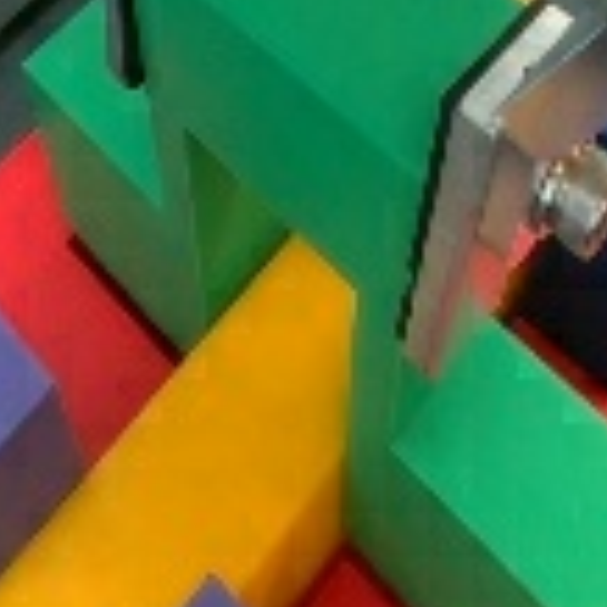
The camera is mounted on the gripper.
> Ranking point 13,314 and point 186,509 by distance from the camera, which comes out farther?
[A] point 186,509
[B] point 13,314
B
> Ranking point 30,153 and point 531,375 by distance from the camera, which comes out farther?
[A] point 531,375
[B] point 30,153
B
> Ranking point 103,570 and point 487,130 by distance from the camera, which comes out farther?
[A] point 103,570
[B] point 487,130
A
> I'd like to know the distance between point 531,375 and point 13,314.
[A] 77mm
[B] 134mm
B
